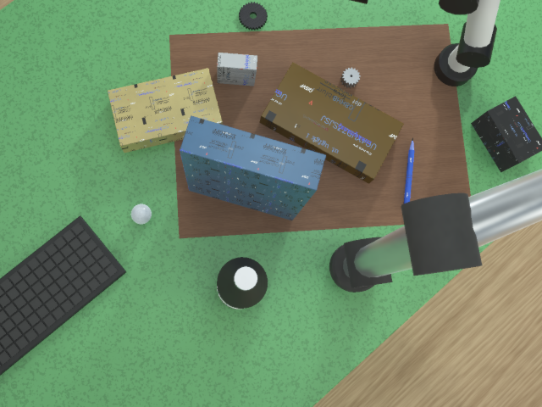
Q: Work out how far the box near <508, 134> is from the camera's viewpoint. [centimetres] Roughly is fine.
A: The box near <508, 134> has a depth from the camera of 112 cm.
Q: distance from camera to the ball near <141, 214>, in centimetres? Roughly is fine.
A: From where the picture was taken, the ball near <141, 214> is about 107 cm away.
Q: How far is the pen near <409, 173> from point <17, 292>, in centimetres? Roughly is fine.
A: The pen near <409, 173> and point <17, 292> are 73 cm apart.
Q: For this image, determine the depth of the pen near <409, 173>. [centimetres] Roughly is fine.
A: Measured from the camera, the pen near <409, 173> is 115 cm away.
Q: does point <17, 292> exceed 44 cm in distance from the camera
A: Yes
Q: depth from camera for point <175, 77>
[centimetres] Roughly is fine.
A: The z-distance from the camera to point <175, 77> is 111 cm.
